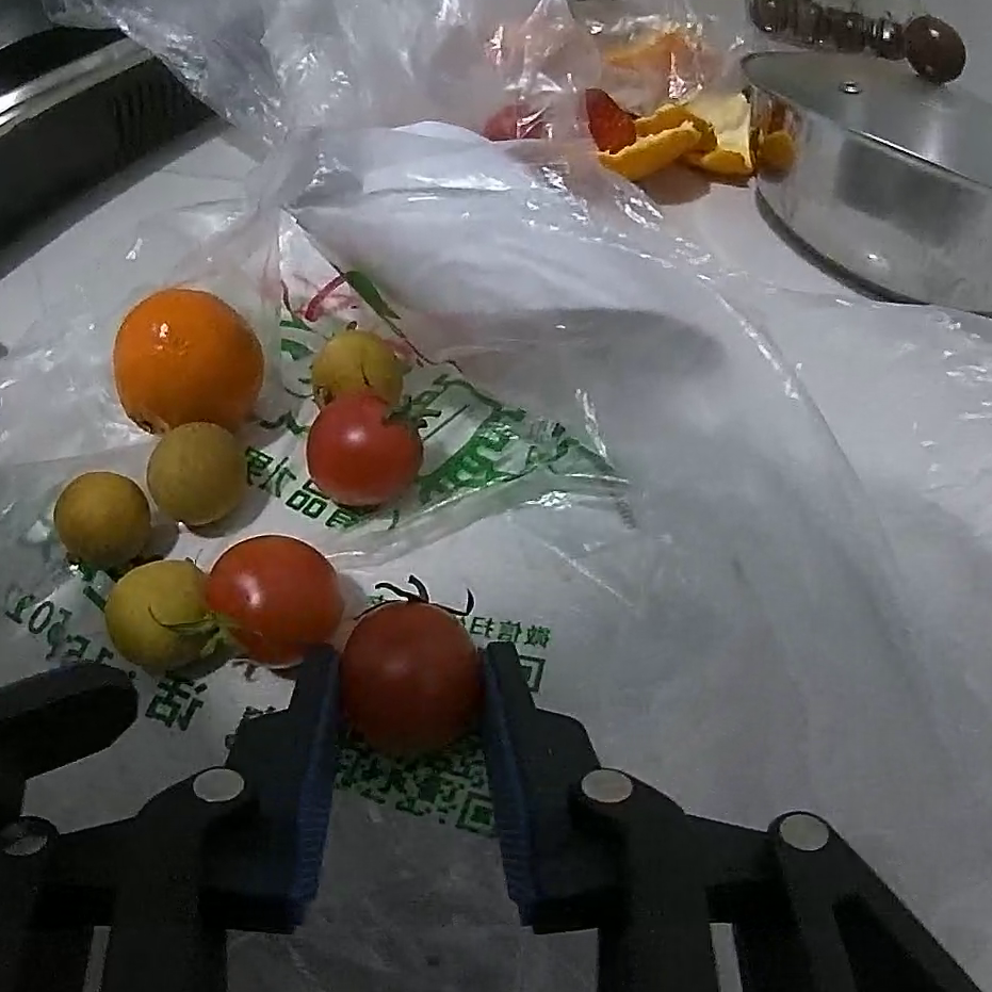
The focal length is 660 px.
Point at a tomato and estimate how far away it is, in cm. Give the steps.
Location: (408, 660)
Edges: (400, 602), (420, 754)
Size in pixels = sqrt((420 - 400)^2 + (754 - 602)^2) = 153 px
True size ≈ 2.8 cm
Distance from the camera = focal length * true size / size in pixels = 660 * 2.8 / 153 = 12.1 cm
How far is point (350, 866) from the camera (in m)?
0.11
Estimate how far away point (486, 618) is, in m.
0.14
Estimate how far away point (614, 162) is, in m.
0.24
